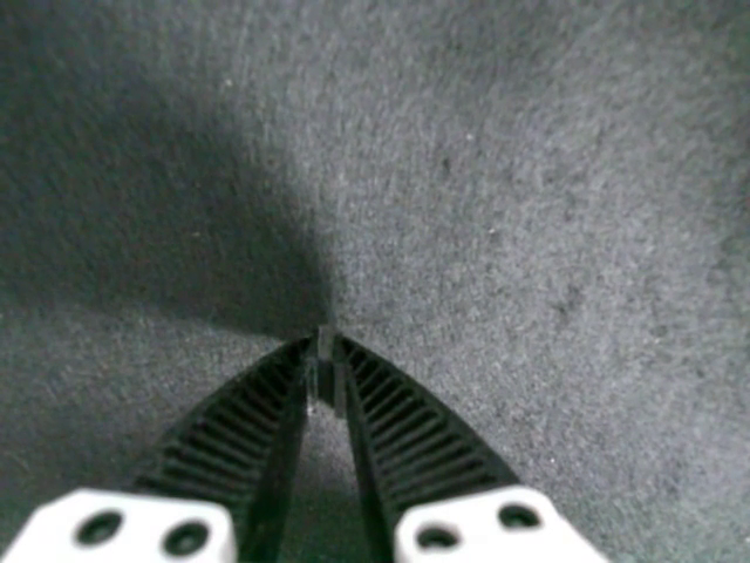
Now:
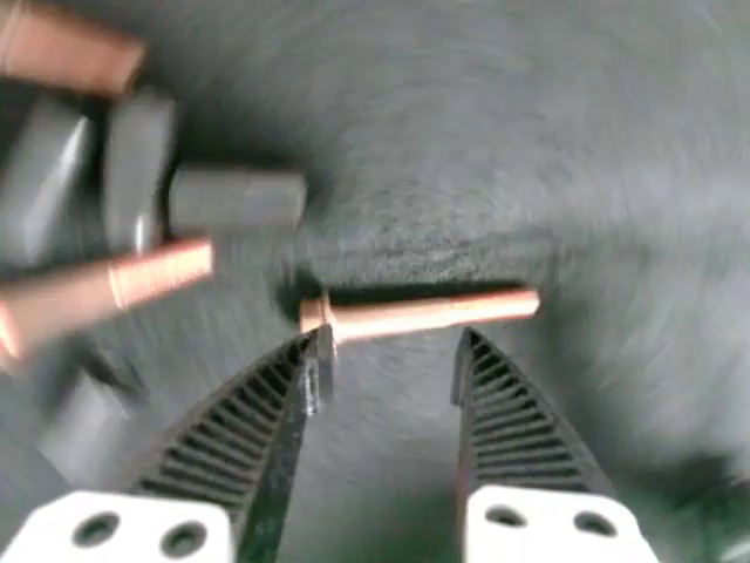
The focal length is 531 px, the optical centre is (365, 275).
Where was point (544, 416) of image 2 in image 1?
on the gripper
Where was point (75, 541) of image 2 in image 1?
on the gripper
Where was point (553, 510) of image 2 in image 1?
on the gripper
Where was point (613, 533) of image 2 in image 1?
on the gripper
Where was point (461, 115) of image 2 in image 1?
out of view
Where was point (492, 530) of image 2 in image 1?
on the gripper
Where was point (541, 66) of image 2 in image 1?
out of view
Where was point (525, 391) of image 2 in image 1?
on the gripper
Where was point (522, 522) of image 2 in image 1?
on the gripper
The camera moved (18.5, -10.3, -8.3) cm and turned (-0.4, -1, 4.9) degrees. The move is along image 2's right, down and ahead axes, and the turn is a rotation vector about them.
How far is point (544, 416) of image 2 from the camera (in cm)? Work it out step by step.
Same point in image 1: it moves with the camera, so can't triangulate
Depth ≈ 9.8 cm
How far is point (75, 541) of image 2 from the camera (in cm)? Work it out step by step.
Same point in image 1: it moves with the camera, so can't triangulate
Depth ≈ 6.9 cm
